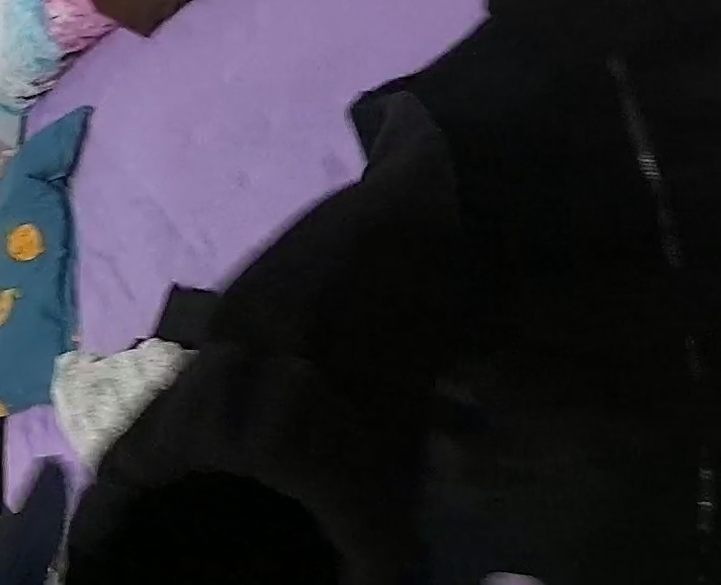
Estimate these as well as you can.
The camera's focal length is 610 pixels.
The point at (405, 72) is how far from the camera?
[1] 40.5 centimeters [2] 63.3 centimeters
2
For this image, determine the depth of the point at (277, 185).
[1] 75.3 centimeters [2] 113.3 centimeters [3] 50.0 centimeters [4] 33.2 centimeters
1
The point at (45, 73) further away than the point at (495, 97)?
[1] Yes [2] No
1
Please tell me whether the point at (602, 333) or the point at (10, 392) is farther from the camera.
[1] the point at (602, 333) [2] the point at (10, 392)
2
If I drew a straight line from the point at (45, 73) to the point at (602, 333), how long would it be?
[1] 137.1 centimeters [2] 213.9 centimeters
1
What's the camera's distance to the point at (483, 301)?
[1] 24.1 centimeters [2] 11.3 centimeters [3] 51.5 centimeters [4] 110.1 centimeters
3
